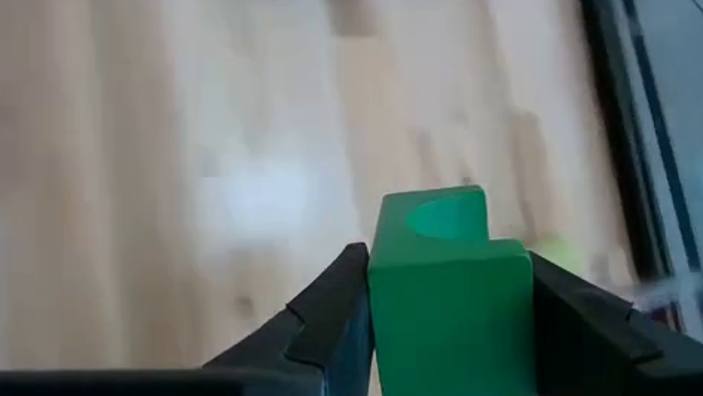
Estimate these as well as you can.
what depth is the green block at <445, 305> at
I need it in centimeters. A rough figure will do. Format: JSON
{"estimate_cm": 9}
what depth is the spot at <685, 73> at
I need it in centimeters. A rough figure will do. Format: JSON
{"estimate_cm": 176}
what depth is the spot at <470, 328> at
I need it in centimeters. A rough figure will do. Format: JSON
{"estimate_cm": 9}
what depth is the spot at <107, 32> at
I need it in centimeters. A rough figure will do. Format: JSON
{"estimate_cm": 26}
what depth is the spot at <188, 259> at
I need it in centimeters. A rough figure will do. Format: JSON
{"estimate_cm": 26}
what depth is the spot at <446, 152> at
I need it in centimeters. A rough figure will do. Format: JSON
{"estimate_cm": 32}
